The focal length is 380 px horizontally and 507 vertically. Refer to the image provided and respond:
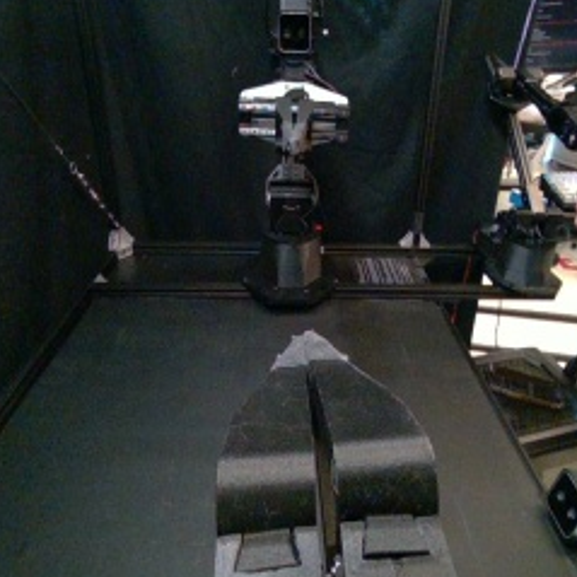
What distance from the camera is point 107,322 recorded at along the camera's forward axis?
28.13 inches

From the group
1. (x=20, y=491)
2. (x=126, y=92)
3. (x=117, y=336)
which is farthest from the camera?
(x=126, y=92)

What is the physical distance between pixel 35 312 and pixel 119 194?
1.092 ft

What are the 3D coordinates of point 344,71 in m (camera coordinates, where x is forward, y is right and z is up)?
(0.861, 0.127, 0.371)

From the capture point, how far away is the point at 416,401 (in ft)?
1.931

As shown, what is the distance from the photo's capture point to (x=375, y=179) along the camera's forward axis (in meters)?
0.934

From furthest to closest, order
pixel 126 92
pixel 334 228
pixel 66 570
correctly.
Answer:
pixel 334 228 > pixel 126 92 > pixel 66 570

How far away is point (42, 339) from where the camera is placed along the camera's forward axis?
0.647 meters

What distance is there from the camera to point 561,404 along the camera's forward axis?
2.782 feet

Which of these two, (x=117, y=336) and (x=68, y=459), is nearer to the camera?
(x=68, y=459)

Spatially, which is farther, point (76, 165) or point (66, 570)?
point (76, 165)

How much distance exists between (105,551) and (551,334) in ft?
6.113

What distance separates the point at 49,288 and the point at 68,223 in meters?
0.110

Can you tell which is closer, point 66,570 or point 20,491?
point 66,570

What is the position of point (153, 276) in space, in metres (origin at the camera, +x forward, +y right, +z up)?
(0.844, -0.300, 0.020)

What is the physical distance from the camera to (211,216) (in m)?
0.950

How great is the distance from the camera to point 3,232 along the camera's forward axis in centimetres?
56.7

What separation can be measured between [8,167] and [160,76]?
14.50 inches

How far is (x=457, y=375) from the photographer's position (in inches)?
25.08

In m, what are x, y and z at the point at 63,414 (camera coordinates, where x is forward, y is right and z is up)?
(0.549, -0.327, -0.137)

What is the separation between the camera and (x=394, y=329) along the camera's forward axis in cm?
72.8

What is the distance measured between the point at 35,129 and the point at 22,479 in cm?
42.7

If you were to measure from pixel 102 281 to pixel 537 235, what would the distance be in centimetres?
94.5
